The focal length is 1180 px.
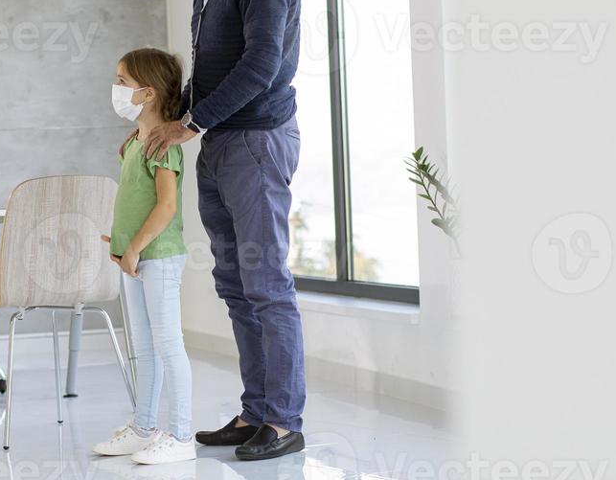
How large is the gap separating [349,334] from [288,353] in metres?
1.52

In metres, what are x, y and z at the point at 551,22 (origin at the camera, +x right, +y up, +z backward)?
(0.09, 0.08, -0.43)

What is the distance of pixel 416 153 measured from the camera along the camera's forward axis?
350cm

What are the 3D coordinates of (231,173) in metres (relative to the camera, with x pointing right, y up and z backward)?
(-0.20, 0.17, -3.03)

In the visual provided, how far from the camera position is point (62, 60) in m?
6.09

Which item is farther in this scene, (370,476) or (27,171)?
(27,171)

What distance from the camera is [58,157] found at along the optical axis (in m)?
6.07

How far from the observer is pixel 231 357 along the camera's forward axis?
18.4 feet

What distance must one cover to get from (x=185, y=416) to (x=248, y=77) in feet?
2.98

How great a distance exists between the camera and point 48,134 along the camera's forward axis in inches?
239

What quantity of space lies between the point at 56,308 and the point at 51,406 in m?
0.70

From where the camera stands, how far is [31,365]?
18.4 ft

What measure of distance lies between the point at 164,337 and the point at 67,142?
3.29 metres

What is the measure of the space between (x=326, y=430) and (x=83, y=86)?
3.16m

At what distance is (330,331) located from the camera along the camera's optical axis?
4731 millimetres

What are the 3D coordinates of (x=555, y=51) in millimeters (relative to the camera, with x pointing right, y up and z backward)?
(87, 66, -420)

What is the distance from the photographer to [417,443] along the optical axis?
3.34 m

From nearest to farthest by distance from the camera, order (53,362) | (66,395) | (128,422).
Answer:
(128,422), (66,395), (53,362)

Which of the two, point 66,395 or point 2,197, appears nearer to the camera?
point 66,395

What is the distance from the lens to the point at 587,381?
42cm

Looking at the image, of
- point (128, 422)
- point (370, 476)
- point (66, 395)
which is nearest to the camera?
point (370, 476)

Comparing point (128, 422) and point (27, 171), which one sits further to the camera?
point (27, 171)

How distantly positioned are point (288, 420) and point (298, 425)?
0.16ft
